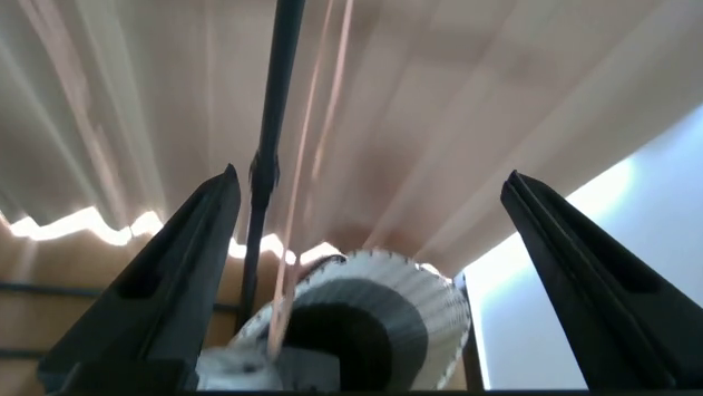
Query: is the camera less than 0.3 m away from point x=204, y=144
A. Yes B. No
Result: B.
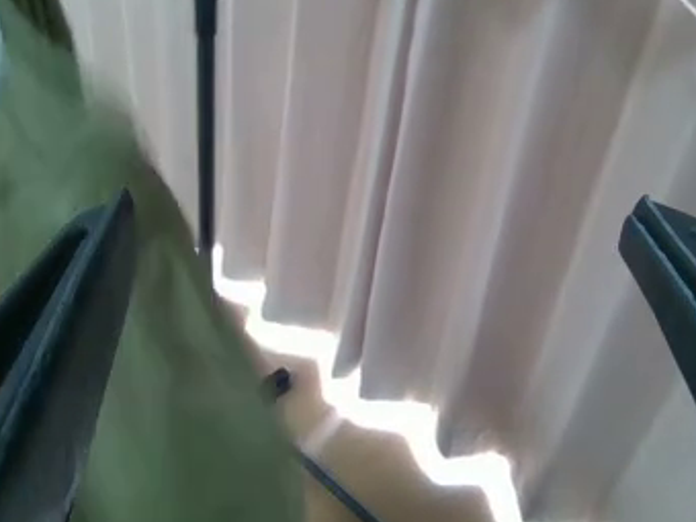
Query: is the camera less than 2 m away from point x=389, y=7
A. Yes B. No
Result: A.
